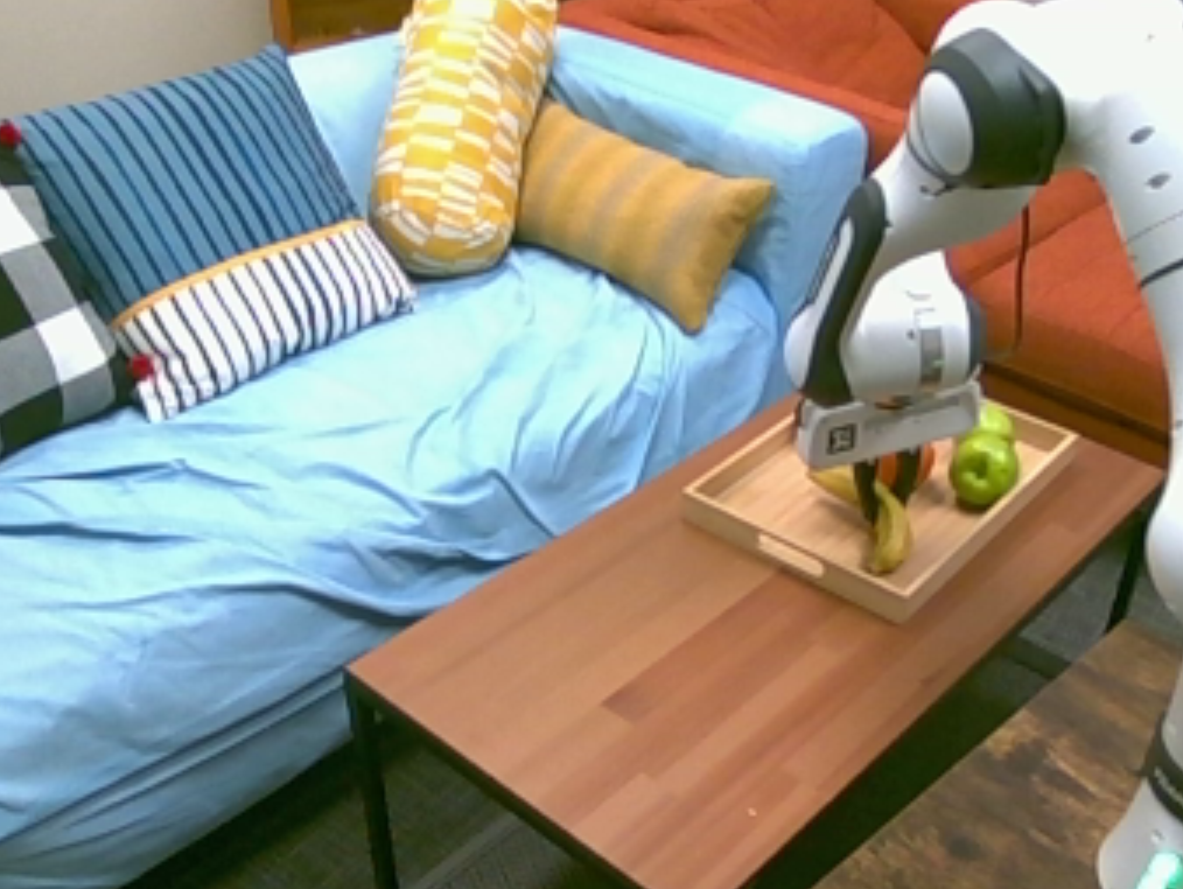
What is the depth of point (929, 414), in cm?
144.3
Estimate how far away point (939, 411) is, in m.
1.445
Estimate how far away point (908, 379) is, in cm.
125.9
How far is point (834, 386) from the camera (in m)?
1.246
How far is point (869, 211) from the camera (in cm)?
112.8
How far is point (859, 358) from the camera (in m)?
1.232
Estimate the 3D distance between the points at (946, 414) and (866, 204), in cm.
37.8
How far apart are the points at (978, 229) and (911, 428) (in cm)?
37.2
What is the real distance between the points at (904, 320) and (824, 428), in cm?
18.9
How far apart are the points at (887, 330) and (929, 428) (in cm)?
23.7
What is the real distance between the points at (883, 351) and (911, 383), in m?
0.045
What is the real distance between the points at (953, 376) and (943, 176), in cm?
24.9
